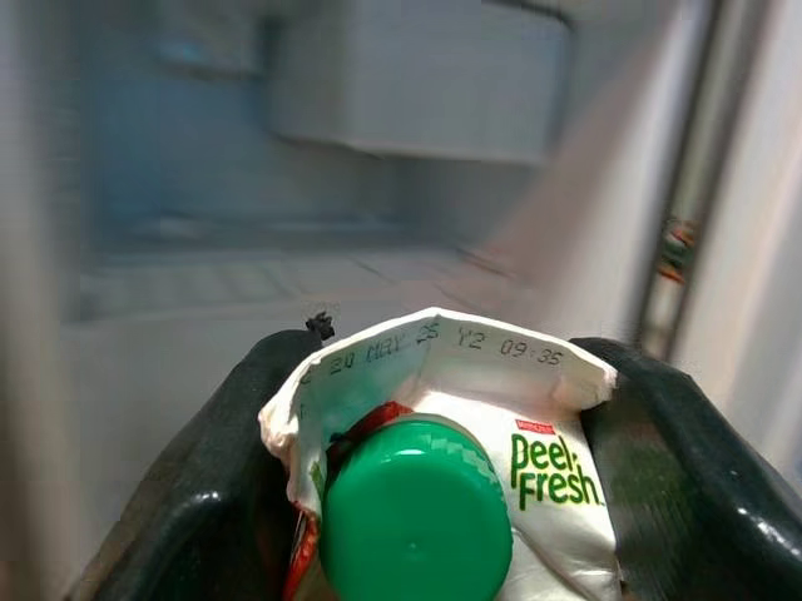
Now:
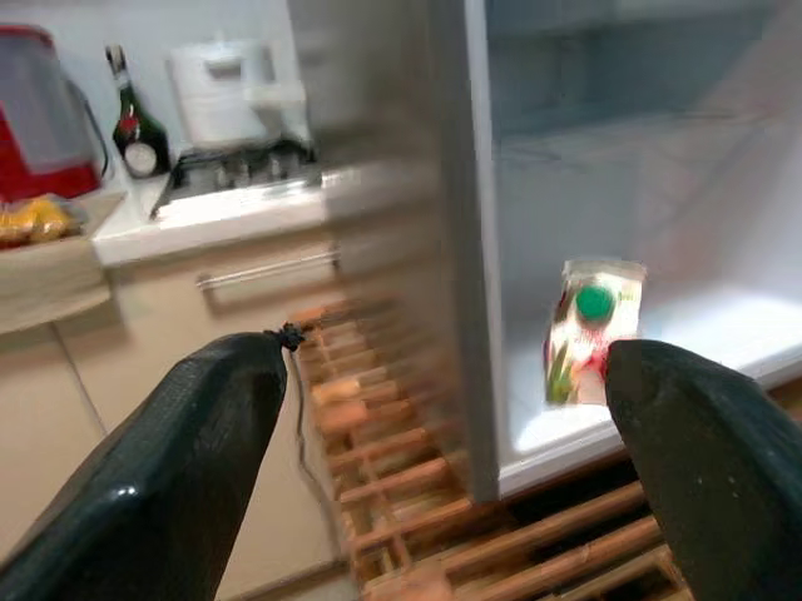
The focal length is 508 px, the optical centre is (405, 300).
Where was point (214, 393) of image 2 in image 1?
on the gripper
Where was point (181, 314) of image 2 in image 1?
out of view
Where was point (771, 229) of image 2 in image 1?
hidden
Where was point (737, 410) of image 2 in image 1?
on the gripper
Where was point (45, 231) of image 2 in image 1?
out of view
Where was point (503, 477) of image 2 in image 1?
out of view
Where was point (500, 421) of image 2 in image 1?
out of view
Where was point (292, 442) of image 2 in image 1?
hidden
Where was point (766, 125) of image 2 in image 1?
[541, 280]
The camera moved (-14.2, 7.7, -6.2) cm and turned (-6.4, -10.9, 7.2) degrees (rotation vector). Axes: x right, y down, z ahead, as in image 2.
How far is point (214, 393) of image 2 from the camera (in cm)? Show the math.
Same point in image 1: it moves with the camera, so can't triangulate
Depth ≈ 7.1 cm
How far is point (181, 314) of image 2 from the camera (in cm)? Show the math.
Same point in image 1: out of view, so can't triangulate
Depth ≈ 69.3 cm
